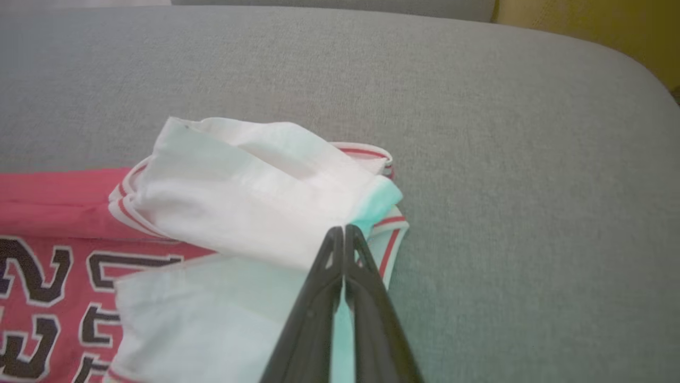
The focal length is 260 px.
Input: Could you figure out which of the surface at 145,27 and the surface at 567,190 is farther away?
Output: the surface at 145,27
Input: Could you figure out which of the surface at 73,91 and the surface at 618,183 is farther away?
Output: the surface at 73,91
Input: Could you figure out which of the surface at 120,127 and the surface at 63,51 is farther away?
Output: the surface at 63,51
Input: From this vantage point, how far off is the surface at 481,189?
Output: approximately 19.1 centimeters
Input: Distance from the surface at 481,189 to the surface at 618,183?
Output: approximately 11.6 centimeters
